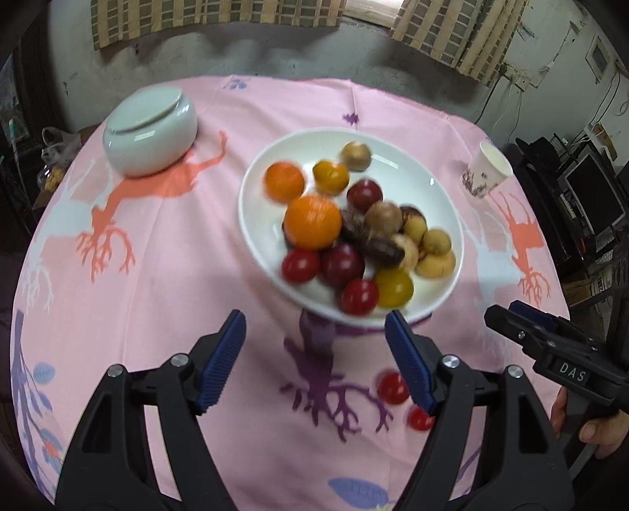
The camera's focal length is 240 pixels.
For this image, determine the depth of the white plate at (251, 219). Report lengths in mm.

~218mm

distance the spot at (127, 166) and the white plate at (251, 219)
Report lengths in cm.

~18.7cm

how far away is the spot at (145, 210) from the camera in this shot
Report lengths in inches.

~8.8in

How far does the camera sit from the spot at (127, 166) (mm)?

~217mm

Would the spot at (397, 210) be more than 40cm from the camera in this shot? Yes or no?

No

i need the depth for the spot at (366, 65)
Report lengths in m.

~0.706m

